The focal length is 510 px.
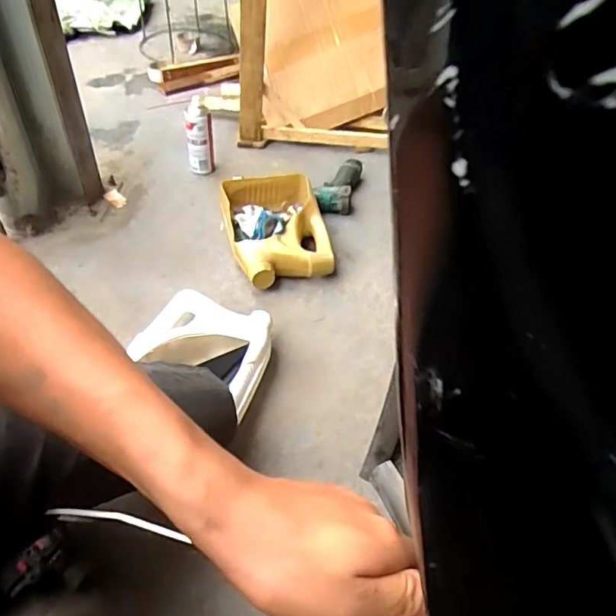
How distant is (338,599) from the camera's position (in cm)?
20.8

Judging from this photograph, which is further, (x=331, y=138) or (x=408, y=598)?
(x=331, y=138)

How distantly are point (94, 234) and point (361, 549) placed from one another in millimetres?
1105

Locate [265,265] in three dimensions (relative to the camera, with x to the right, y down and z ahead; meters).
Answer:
(-0.087, -0.084, 1.016)

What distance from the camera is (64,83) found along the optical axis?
1.105 metres

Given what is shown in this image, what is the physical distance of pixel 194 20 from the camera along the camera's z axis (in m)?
2.160

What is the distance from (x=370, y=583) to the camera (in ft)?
0.704

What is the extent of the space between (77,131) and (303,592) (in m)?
1.245

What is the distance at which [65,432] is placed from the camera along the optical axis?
0.243 meters

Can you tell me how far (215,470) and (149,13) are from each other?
2356 mm

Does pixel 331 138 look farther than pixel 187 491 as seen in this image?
Yes

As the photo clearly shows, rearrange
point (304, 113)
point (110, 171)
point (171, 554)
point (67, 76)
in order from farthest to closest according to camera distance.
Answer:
point (304, 113) → point (110, 171) → point (67, 76) → point (171, 554)

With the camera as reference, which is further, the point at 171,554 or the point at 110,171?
the point at 110,171

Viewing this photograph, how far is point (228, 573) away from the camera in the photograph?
212 millimetres

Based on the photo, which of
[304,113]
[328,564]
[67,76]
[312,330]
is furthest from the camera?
[304,113]

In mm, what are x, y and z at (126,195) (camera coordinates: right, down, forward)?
(-464, -284, 1288)

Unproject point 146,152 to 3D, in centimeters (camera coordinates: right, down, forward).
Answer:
(-43.5, -41.2, 136.6)

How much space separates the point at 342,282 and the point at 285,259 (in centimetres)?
13.7

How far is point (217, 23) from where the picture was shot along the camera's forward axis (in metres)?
2.026

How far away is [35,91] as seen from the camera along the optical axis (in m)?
1.041

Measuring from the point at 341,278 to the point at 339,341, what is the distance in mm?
180

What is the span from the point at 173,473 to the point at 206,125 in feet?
3.840

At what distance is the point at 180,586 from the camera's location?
0.603 metres
